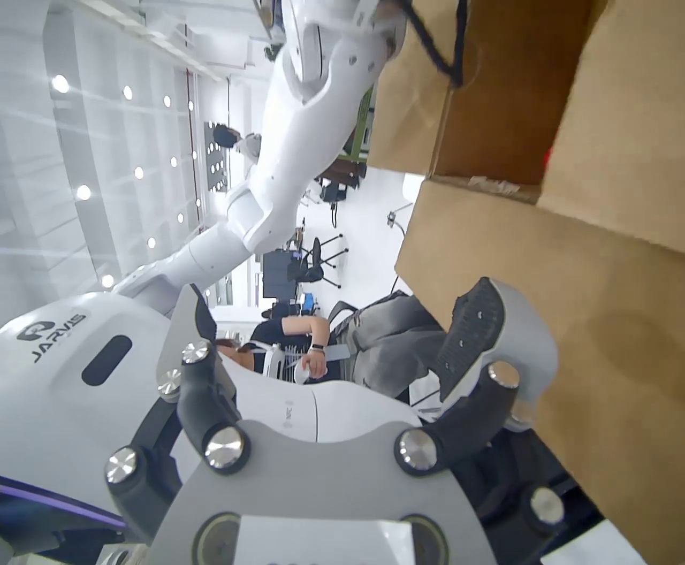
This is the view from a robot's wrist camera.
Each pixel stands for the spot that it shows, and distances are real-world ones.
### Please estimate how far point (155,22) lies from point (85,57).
Roughly 1.414 metres.

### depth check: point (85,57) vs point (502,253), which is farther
Point (85,57).

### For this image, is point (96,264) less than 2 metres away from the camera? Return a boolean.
False

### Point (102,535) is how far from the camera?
Roughly 0.222 metres.

